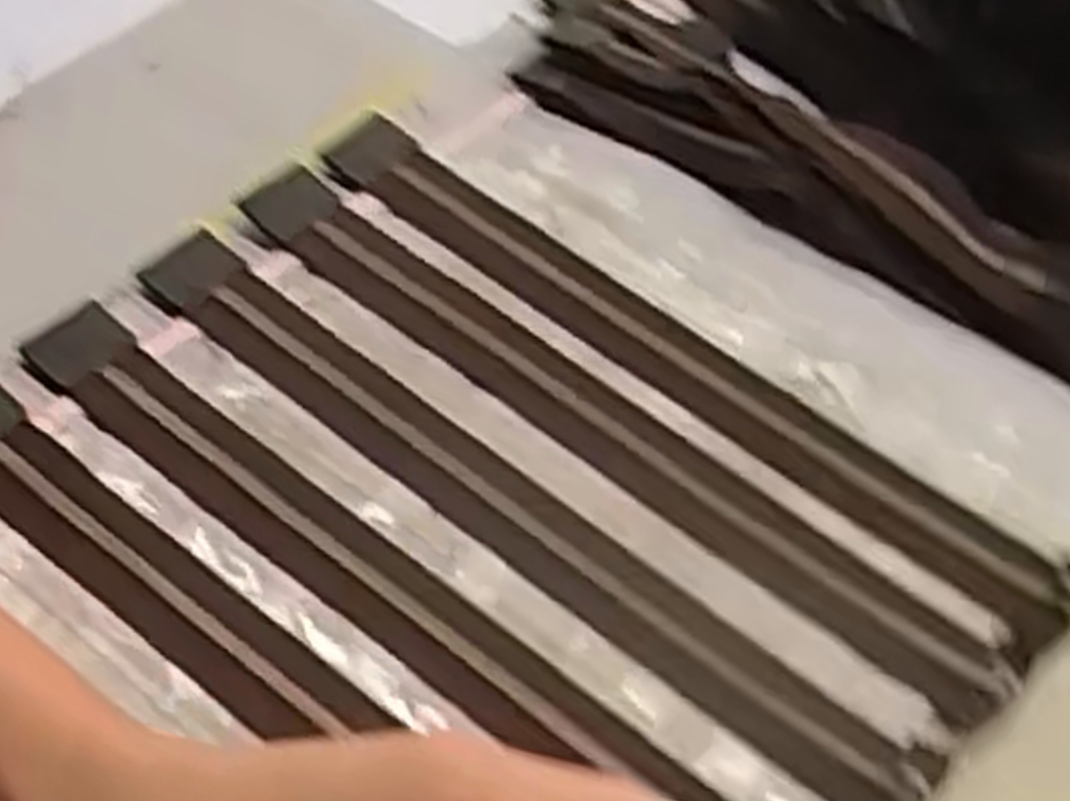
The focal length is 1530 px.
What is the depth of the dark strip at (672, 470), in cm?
52.4
